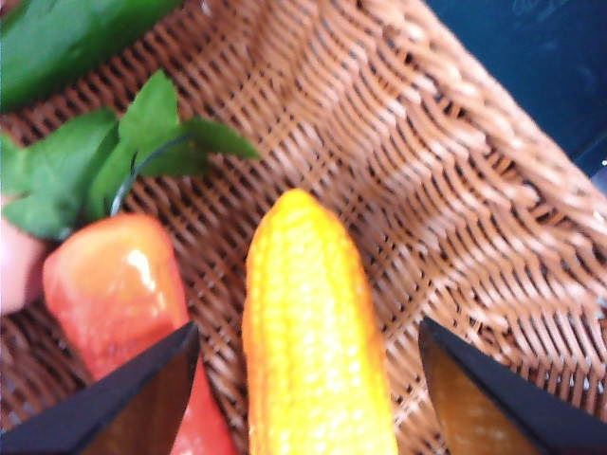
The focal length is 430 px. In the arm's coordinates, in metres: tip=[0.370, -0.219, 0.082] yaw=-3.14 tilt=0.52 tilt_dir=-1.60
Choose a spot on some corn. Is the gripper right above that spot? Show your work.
Corn: pixel (317, 341)
Where the gripper would land: (313, 330)
Offset right in the image ≈ 0.001 m
Offset up in the image ≈ -0.003 m
Image right, in the arm's axes = (cos(yaw), sin(yaw)) = (cos(-3.14), sin(-3.14)) = (-1.000, -0.002)
Image up, in the arm's axes = (-sin(yaw), cos(yaw)) = (0.002, -1.000)
Move = offset right · image right + offset up · image up = 0.001 · (-1.000, -0.002) + (-0.003) · (0.002, -1.000) = (-0.001, 0.003) m
Target = tip + move = (0.370, -0.219) + (-0.001, 0.003) = (0.369, -0.216) m
Length of the move = √((-0.001)² + 0.003²) = 0.003 m
Lined up (within 0.02 m)? 0.003 < 0.02, so yes
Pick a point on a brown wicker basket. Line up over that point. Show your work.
Brown wicker basket: pixel (454, 190)
Where the gripper would land: (313, 330)
Offset right in the image ≈ 0.048 m
Offset up in the image ≈ 0.046 m
Image right, in the arm's axes = (cos(yaw), sin(yaw)) = (cos(-3.14), sin(-3.14)) = (-1.000, -0.002)
Image up, in the arm's axes = (-sin(yaw), cos(yaw)) = (0.002, -1.000)
Move = offset right · image right + offset up · image up = 0.048 · (-1.000, -0.002) + 0.046 · (0.002, -1.000) = (-0.048, -0.046) m
Target = tip + move = (0.370, -0.219) + (-0.048, -0.046) = (0.322, -0.265) m
Length of the move = √((-0.048)² + (-0.046)²) = 0.066 m
Lined up before moving (within 0.02 m)? 0.066 ≥ 0.02, so no
